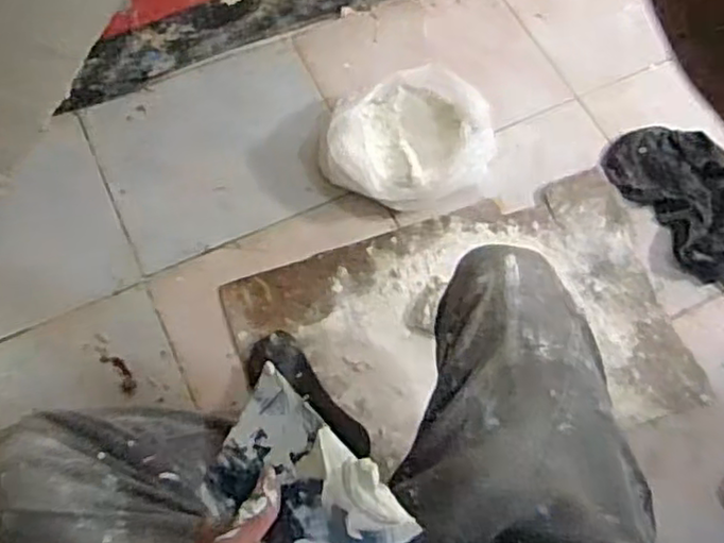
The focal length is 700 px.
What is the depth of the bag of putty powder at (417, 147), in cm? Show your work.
Endpoints: (319, 143), (496, 143)
True span: about 28.8 cm
Span in the image = 496 - 319 = 177 px
Depth = focal length * true span / span in the image = 700 * 28.8 / 177 = 113.9 cm
